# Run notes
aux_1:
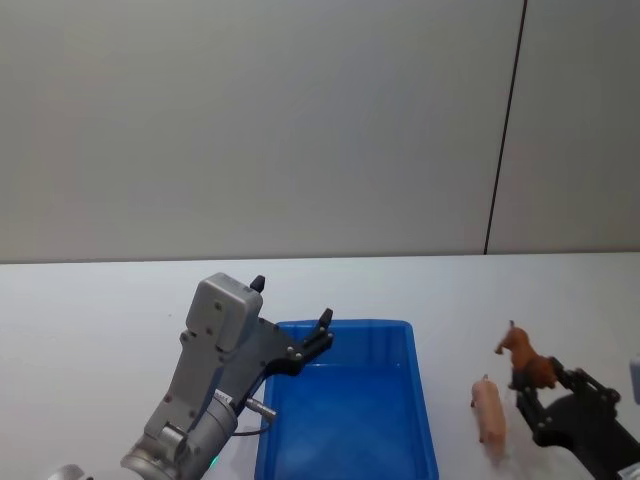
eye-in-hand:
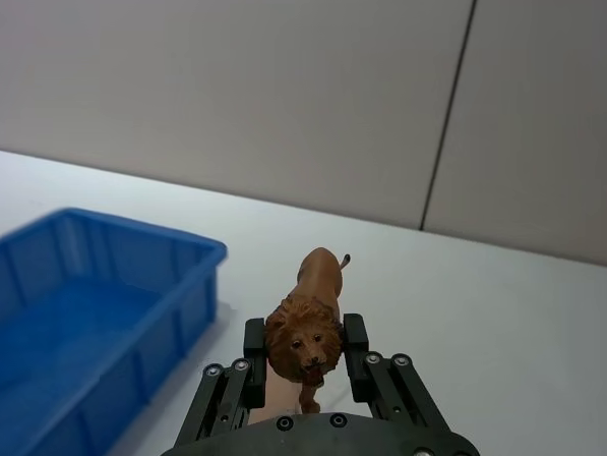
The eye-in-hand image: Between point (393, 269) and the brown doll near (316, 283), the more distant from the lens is point (393, 269).
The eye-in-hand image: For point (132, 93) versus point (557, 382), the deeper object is point (132, 93).
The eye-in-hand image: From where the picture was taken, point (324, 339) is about 5.9 in away.
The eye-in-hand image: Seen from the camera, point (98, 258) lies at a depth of 15.0 in.
